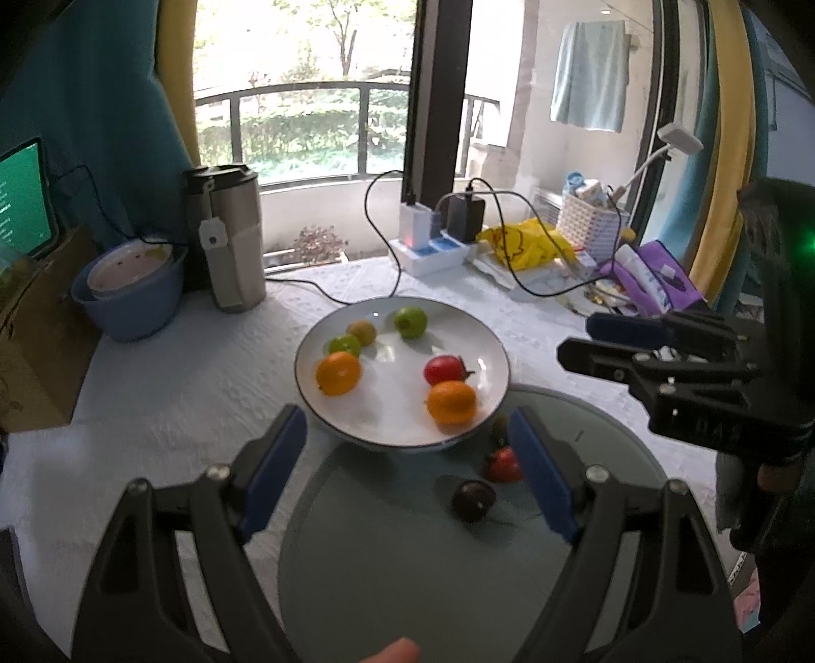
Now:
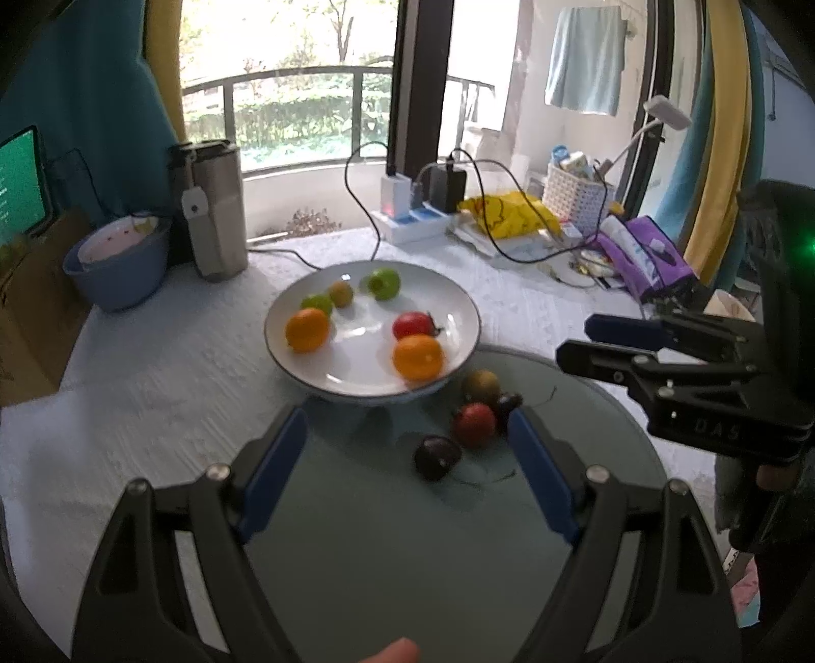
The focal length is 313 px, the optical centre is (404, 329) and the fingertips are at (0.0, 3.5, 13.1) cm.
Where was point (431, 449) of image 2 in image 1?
[469, 493]
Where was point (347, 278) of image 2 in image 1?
[374, 316]
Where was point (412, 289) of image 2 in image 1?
[438, 327]
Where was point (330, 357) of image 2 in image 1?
[361, 401]
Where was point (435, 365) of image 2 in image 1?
[468, 411]
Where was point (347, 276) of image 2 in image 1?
[375, 315]
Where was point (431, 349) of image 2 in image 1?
[464, 395]
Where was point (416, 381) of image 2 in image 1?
[451, 427]
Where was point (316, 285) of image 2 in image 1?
[343, 324]
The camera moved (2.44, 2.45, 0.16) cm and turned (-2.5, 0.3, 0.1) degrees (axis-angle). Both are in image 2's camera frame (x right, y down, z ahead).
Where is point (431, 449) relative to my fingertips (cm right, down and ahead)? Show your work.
In image 1: (469, 493)
Lens distortion: too large to triangulate
Depth ~ 17.6 cm
Right of the camera ~ 1.6 cm
Down from the camera ~ 7.1 cm
Offset = (right, down, depth) - fingertips = (1.6, 7.1, 17.6) - (0.0, 3.5, 13.1) = (1.6, 3.6, 4.5) cm
Between the fingers? no
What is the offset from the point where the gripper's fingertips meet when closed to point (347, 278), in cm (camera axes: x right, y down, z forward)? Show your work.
In image 1: (374, 316)
Lens distortion: small
Corrected for the turn = (374, 316) rotated by (2.5, -0.3, -0.1) degrees = (372, 302)
Disparity in x = 372 - 347 = 25 px
Pixels from centre = 372 - 404 = -32 px
Depth = (focal length * move right - pixels from centre * move ahead) / disparity = (313 * 2.44 - (-32) * 0.16) / 25 = (763.72 - (-5.12)) / 25 = 768.84 / 25 = 30.8 cm
Right of the camera = (x - centre x) * depth / focal length = (347 - 404) * 30.8 / 313 = -5.6 cm
Down from the camera = (y - centre y) * depth / focal length = (278 - 329) * 30.8 / 313 = -5.0 cm
Offset = (right, down, depth) - fingertips = (-5.6, -5.0, 30.8) - (0.0, 3.5, 13.1) = (-5.6, -8.5, 17.7) cm
Between the fingers? no
